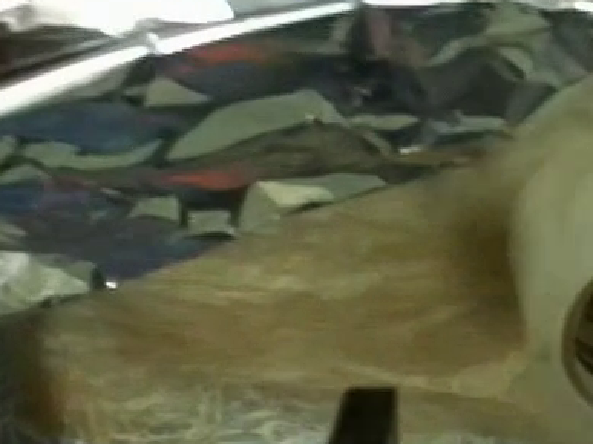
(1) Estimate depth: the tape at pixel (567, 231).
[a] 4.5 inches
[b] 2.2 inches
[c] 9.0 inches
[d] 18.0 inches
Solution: c
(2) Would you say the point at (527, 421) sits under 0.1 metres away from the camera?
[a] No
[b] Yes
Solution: a
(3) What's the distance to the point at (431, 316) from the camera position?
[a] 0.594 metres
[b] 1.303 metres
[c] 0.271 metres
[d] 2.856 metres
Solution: c
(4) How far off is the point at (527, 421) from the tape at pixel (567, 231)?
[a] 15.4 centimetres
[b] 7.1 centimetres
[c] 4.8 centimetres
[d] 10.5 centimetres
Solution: b
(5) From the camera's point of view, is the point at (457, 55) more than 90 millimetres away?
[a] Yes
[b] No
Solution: a
